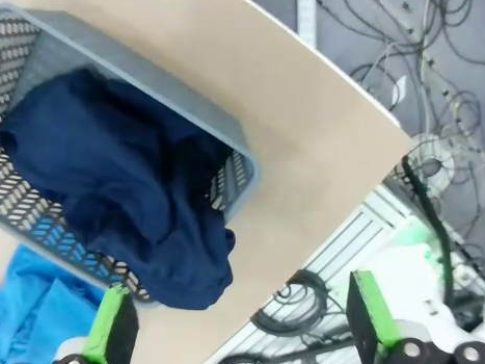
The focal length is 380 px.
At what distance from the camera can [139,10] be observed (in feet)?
1.266

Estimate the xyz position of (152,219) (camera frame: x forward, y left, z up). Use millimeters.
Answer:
(362, 88, -36)

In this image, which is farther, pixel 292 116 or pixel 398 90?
pixel 398 90

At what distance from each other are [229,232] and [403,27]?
3.895 ft

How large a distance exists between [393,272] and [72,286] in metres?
0.587

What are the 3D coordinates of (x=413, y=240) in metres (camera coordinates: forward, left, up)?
(0.690, -0.338, -0.113)

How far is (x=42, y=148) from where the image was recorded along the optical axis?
0.374 m

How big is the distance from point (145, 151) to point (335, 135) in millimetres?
230

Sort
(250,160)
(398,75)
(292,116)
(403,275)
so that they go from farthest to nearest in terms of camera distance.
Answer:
(398,75), (403,275), (292,116), (250,160)

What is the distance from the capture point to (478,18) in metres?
1.171

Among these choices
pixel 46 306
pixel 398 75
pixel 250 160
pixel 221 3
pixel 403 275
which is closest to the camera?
pixel 250 160

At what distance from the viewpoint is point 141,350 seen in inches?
24.31

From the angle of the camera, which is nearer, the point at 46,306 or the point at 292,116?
the point at 292,116

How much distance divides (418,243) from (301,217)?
33.5 centimetres

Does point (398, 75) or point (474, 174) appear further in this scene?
point (474, 174)

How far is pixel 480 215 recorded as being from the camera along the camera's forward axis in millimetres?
1526

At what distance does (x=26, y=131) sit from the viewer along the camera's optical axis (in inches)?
14.94

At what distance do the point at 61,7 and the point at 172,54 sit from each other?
150mm

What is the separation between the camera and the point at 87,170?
378 mm

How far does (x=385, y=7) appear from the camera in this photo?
3.858ft

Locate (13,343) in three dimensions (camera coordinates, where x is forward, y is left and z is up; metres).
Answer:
(0.510, 0.387, -0.263)

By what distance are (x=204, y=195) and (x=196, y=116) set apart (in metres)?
0.111

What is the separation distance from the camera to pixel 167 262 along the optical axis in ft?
1.174
